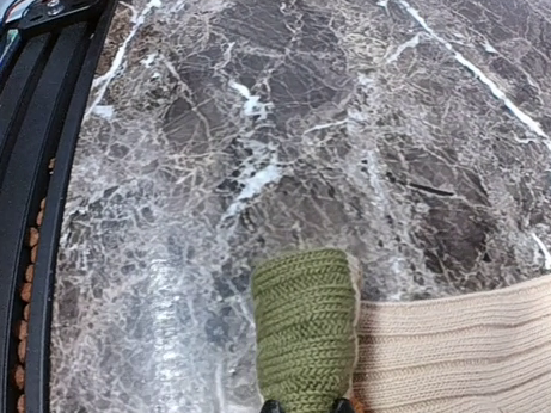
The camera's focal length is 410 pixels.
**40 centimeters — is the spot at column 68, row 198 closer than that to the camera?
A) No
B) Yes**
B)

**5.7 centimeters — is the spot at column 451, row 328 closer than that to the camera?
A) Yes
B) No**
B)

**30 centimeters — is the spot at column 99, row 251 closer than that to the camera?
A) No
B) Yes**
B)

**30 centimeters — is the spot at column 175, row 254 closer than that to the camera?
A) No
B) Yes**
B)

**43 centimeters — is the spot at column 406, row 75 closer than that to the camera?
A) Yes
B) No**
A)

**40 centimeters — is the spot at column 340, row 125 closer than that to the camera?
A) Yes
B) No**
A)

